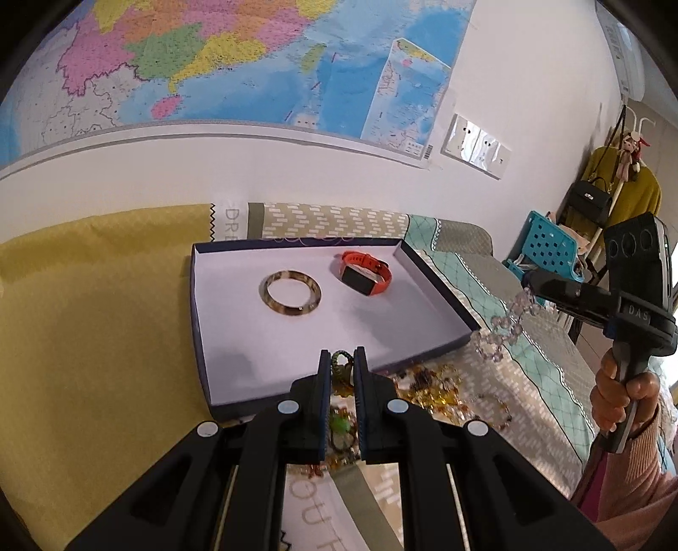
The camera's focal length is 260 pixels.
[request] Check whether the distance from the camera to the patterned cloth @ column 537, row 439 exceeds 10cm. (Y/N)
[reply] Y
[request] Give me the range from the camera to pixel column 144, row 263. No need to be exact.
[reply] 25cm
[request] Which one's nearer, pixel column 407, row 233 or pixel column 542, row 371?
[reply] Pixel column 542, row 371
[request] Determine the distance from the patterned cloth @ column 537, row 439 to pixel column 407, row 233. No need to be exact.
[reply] 42cm
